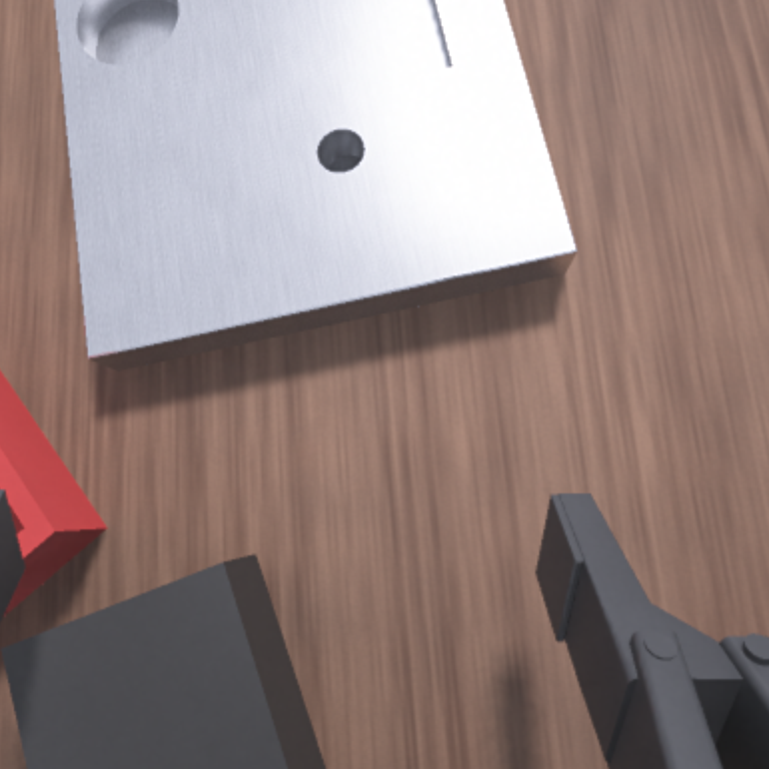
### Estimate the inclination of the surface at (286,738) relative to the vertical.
about 2 degrees

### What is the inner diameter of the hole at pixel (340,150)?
about 13mm

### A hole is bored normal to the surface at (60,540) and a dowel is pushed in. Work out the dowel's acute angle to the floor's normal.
about 90 degrees

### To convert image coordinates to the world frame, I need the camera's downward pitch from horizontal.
about 80 degrees

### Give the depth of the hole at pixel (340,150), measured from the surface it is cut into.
about 16mm

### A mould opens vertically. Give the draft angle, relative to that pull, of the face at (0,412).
about 0 degrees

